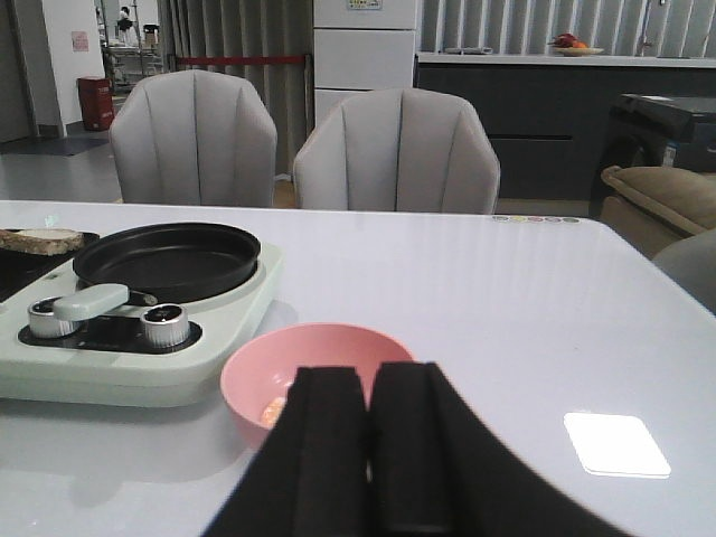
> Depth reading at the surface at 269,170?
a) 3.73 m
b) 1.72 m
b
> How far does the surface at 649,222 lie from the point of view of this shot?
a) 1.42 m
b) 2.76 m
a
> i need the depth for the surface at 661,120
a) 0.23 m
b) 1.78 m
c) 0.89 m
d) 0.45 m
b
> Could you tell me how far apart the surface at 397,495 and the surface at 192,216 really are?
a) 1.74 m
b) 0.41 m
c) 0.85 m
c
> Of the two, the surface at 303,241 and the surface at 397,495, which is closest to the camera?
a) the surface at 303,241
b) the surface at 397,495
b
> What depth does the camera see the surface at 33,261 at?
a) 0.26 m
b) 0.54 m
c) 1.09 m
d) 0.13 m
b
